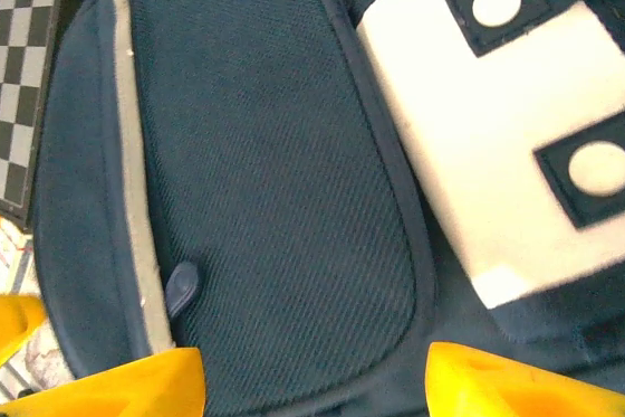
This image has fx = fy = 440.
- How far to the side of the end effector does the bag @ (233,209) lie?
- Estimate: 0.03 m to the left.
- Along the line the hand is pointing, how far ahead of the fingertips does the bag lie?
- I'd say 0.08 m.
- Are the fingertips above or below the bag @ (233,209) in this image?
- In the image, the fingertips are below the bag @ (233,209).
